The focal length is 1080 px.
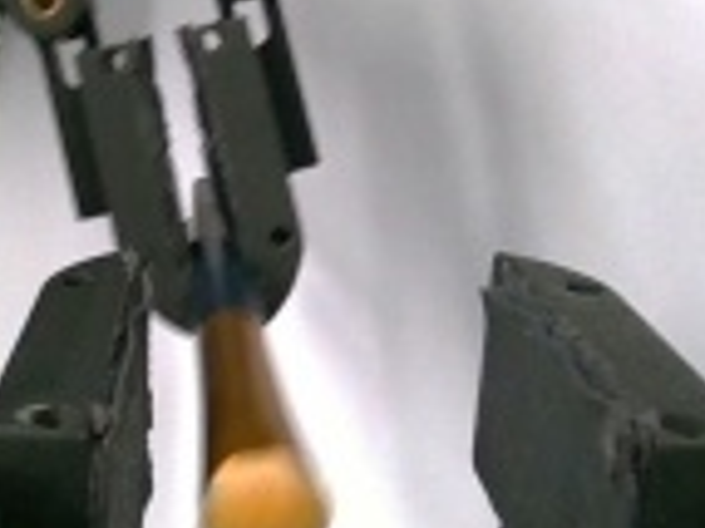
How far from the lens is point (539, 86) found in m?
0.27

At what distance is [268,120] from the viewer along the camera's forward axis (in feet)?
0.46

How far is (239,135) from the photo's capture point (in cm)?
13.9

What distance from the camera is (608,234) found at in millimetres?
243

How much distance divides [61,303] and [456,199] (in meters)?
0.17

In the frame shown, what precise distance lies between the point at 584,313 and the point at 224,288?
0.06 metres

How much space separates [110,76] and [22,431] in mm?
78

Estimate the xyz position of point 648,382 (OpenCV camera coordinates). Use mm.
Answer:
(21, 8, 80)

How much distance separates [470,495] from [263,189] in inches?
3.87

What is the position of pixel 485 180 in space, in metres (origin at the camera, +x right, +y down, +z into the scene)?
(0.030, -0.020, 0.256)

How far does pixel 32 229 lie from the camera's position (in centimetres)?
26.5

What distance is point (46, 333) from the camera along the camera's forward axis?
8.4cm

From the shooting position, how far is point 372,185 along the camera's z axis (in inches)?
10.23

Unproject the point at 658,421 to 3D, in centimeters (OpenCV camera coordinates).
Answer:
(2.0, 1.0, 7.5)

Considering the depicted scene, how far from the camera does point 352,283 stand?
24.5cm

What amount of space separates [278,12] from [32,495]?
92mm

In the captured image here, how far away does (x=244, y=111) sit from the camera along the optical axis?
0.456 feet

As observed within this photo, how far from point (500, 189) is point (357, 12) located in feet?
0.23
